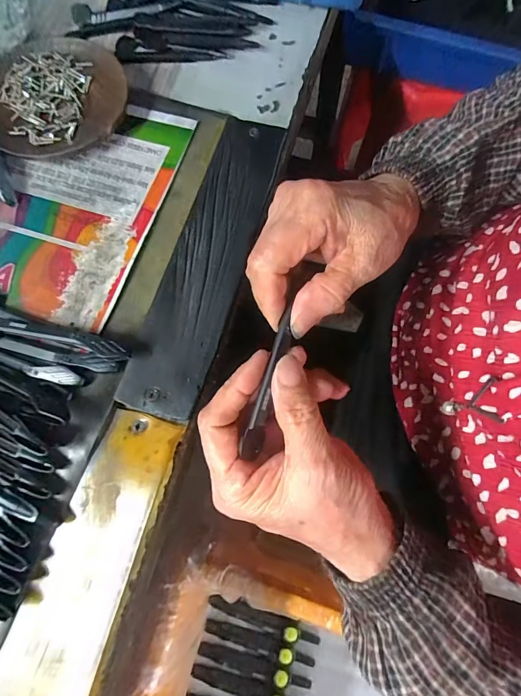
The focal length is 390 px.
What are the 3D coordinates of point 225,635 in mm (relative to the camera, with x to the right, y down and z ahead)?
(-37, 318, 467)

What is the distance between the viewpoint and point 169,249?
0.276m

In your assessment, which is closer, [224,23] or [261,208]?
[261,208]

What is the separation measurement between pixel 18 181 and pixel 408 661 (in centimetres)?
39.4

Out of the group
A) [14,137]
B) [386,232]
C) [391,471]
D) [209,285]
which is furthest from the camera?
[391,471]

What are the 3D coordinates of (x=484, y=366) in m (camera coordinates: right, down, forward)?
(0.151, 0.012, 0.255)

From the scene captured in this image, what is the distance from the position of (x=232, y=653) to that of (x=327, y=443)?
401 mm

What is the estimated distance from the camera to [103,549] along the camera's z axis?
0.757 ft

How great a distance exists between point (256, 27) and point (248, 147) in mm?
139

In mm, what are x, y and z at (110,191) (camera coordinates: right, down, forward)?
(-113, -119, 292)

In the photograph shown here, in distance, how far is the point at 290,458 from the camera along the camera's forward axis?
0.196 m

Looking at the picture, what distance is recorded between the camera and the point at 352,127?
0.909 meters

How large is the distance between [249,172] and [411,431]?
0.252 meters

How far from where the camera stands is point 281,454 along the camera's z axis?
0.675 feet

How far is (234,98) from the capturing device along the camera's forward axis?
12.29 inches

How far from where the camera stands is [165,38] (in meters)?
0.320

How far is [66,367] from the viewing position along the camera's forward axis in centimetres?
24.9

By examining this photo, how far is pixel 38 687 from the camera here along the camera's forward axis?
0.718 ft

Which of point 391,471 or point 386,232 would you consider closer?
point 386,232

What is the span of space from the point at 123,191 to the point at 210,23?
18.1 cm

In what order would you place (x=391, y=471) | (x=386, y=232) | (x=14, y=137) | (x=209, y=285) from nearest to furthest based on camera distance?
(x=386, y=232)
(x=209, y=285)
(x=14, y=137)
(x=391, y=471)

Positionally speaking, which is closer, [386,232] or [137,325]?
[386,232]

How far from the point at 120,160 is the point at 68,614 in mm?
295
